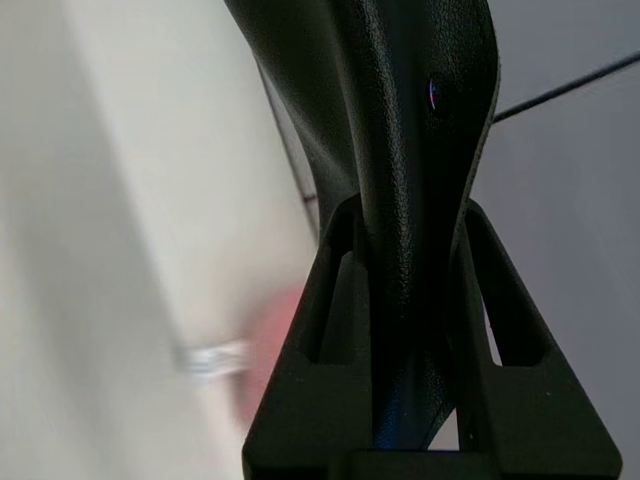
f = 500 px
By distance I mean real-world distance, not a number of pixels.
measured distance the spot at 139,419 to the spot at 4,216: 16.3 cm.
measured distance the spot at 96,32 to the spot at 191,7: 9.3 cm.
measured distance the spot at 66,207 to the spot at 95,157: 4.4 cm.
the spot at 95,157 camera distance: 37.6 cm.
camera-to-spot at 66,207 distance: 35.8 cm.
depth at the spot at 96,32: 39.5 cm.
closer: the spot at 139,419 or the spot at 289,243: The spot at 139,419.
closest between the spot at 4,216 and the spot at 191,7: The spot at 4,216.
